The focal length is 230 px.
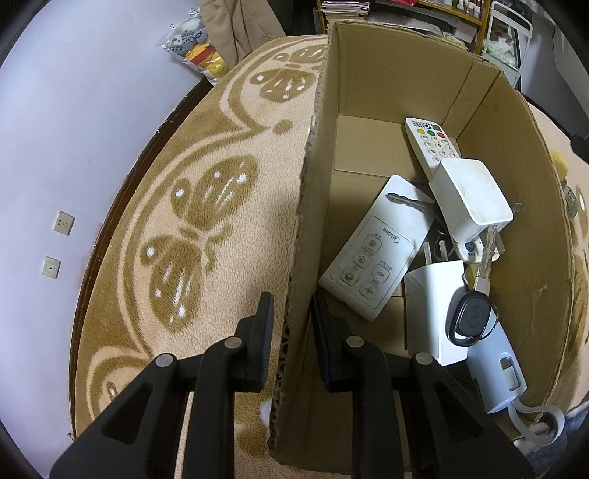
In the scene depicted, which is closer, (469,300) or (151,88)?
(469,300)

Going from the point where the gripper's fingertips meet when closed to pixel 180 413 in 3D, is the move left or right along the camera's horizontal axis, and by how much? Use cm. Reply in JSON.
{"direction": "left", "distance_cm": 3.7}

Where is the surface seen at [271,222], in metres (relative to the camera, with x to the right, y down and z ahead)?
(-0.018, -0.016, 0.200)

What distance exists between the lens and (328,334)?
8.2cm

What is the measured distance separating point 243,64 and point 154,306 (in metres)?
0.417

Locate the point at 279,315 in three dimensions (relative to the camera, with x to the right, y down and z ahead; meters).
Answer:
(-0.009, 0.059, 0.173)

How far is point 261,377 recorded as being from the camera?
2.58 inches

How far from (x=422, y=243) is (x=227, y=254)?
0.538ft

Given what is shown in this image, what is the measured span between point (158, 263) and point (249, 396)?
165 millimetres

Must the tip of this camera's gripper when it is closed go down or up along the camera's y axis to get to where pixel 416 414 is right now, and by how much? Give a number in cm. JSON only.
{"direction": "down", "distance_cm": 1.9}

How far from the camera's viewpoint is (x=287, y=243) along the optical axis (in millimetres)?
190

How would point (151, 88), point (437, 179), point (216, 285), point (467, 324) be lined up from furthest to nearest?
point (151, 88), point (216, 285), point (437, 179), point (467, 324)

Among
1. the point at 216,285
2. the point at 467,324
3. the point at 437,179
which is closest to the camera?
the point at 467,324

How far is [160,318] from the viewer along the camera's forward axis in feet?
0.654

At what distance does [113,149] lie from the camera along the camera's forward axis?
69.0 cm

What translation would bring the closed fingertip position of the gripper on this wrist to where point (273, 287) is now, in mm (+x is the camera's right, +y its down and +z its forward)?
(-14, 3, 51)

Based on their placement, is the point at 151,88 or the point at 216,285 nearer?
the point at 216,285

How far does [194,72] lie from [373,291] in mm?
1246

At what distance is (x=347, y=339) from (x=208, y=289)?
0.497 ft

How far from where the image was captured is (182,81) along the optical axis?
814 mm

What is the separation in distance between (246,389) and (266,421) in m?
0.131

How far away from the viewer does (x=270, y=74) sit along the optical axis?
282mm

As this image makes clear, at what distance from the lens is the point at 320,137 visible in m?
0.087

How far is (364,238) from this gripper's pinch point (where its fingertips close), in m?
0.069

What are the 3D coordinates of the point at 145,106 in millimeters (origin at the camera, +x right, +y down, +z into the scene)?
(-650, -600, 726)

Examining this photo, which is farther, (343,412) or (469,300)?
(343,412)

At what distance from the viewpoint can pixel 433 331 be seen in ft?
0.338
